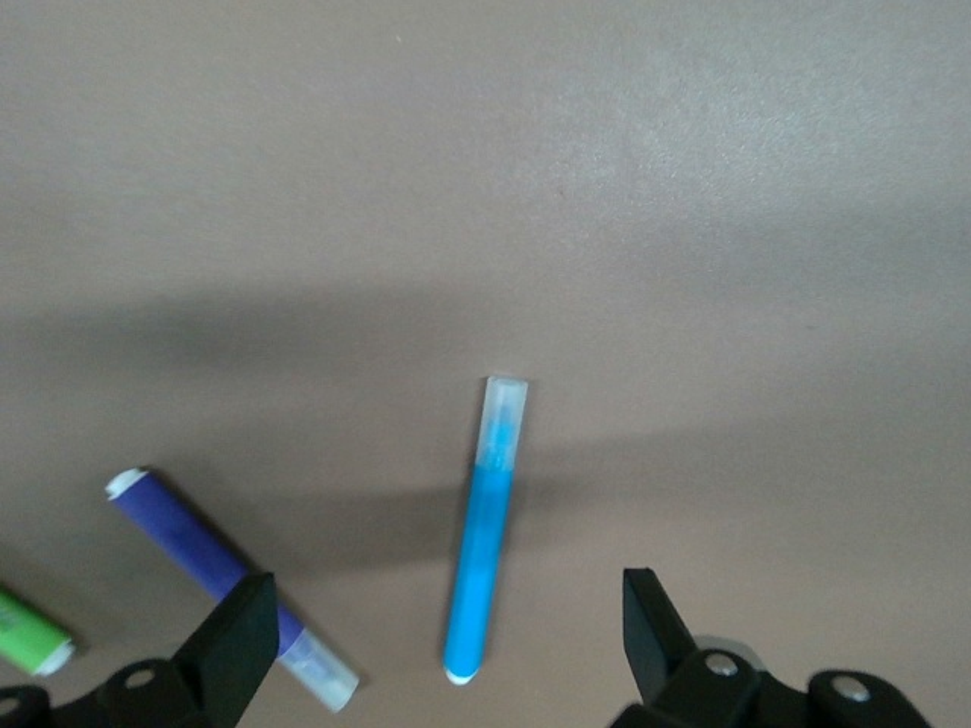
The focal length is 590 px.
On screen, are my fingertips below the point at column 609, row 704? No.
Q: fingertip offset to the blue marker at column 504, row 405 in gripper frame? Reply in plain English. To bring the fingertips to the blue marker at column 504, row 405, the gripper must move 0.017 meters to the right, 0.037 meters up and 0.067 meters forward.
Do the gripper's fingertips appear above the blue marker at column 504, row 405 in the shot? No.
